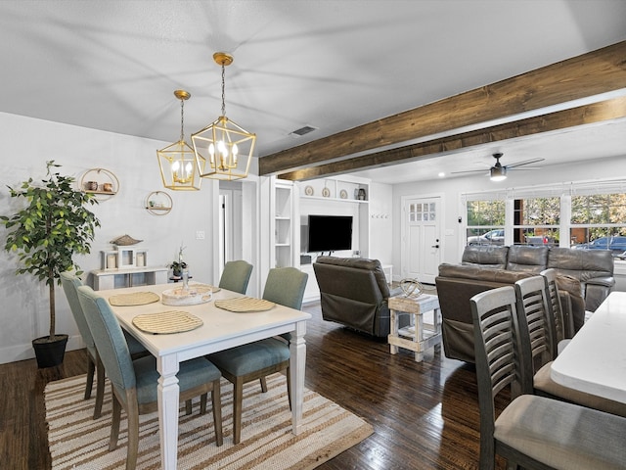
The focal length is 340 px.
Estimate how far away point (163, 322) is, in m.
1.962
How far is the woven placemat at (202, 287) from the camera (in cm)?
302.6
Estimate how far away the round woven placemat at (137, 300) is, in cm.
261.3
